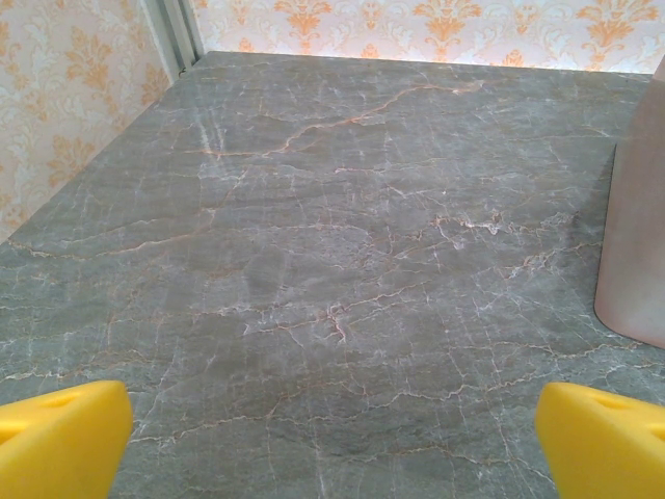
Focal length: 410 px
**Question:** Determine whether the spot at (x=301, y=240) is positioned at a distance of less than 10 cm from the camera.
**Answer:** no

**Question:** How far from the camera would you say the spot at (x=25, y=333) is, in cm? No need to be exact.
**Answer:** 21 cm

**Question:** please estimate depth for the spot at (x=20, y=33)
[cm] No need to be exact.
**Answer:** 31 cm

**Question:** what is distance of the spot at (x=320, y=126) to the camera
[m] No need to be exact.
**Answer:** 0.33 m

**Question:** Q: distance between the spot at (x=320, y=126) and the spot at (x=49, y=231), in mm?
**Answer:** 207 mm

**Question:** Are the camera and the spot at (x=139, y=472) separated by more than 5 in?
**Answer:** yes

